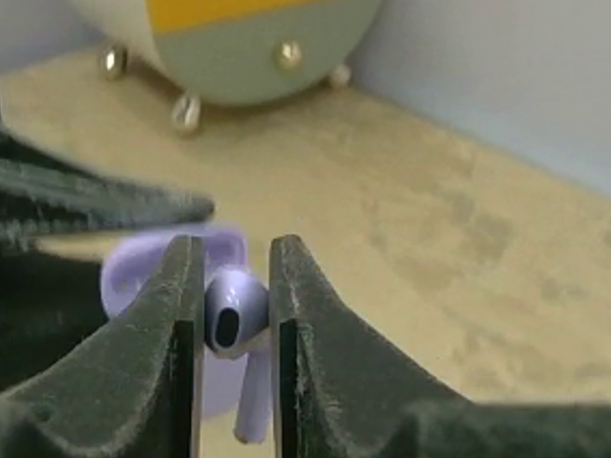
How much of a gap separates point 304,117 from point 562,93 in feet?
0.66

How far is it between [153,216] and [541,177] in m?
0.45

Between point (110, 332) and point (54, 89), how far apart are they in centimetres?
65.6

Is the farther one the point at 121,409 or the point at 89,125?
the point at 89,125

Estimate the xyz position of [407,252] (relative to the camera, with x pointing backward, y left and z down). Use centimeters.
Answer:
(-54.9, -6.4, 1.4)

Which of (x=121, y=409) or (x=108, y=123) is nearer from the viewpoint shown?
(x=121, y=409)

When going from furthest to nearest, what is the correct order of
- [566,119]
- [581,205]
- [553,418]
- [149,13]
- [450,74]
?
[450,74], [566,119], [581,205], [149,13], [553,418]

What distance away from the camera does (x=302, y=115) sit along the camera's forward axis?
69.5cm

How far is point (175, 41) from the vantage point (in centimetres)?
58.6

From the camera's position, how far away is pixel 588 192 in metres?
0.62

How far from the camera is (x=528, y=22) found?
2.076 feet

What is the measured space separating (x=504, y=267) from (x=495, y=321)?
0.178 ft

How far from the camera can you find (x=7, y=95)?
69.5 cm

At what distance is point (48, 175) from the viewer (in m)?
0.25

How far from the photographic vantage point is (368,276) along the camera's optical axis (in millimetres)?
525

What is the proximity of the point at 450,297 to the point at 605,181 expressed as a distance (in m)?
0.20

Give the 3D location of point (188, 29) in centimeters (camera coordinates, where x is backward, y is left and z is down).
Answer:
(-58.5, 8.3, -14.1)

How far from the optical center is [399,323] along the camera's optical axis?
0.49 m

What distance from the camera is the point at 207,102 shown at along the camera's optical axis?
63.7 centimetres

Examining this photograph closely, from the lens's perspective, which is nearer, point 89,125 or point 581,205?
point 581,205

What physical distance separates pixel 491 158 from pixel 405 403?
1.942ft

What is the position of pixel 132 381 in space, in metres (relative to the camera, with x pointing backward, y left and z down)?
(-0.084, 0.017, 0.015)

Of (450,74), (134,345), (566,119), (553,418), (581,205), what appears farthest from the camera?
(450,74)
